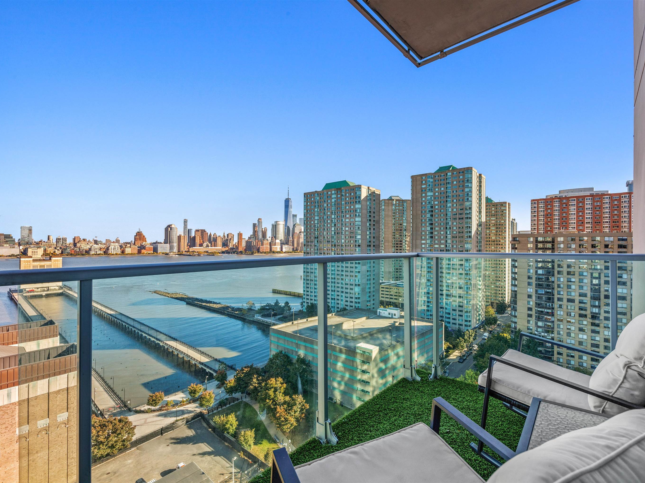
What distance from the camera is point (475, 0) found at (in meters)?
2.17

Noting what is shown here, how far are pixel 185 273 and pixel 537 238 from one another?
232 inches

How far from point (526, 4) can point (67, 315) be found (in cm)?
331

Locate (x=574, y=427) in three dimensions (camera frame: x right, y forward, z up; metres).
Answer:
(1.02, 1.21, -0.76)

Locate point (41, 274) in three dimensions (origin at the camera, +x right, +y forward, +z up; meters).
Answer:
(-0.97, 1.11, -0.11)

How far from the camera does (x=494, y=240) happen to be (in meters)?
9.52

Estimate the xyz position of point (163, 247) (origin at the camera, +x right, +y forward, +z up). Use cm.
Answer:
(-227, 453, -9)

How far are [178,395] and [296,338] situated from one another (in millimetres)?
782

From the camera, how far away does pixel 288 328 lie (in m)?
2.02

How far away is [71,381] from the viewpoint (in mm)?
1212

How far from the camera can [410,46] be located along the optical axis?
2771 mm

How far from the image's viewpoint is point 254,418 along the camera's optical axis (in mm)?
1759

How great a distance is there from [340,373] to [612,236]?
5436mm

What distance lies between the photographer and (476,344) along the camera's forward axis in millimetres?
2977

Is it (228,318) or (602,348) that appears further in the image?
(602,348)

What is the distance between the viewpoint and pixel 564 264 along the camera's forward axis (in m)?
2.61

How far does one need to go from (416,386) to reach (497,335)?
91 cm

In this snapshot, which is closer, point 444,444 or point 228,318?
point 444,444

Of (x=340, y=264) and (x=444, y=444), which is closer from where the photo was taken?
(x=444, y=444)

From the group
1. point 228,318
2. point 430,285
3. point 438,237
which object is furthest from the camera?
point 438,237

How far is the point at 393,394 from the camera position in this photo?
109 inches

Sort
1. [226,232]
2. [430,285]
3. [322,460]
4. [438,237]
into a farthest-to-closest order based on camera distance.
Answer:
[438,237] → [226,232] → [430,285] → [322,460]

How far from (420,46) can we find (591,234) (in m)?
4.29
